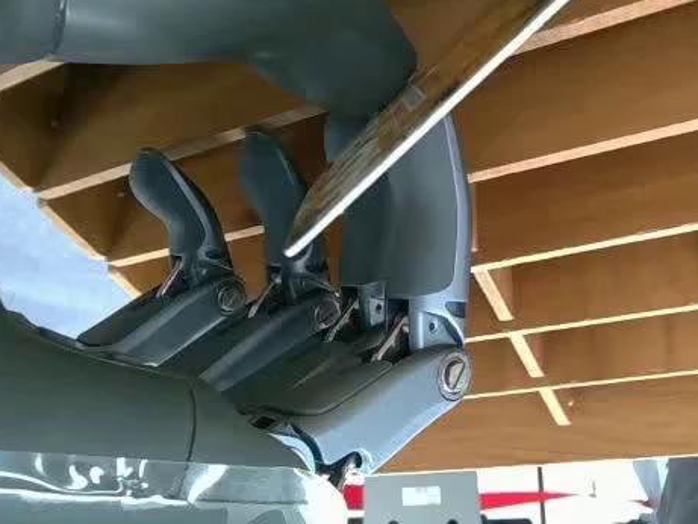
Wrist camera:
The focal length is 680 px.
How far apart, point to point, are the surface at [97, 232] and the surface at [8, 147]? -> ~3.3 centimeters
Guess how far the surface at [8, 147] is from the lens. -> ~19.2 centimeters
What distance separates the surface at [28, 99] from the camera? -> ~19.8 centimeters
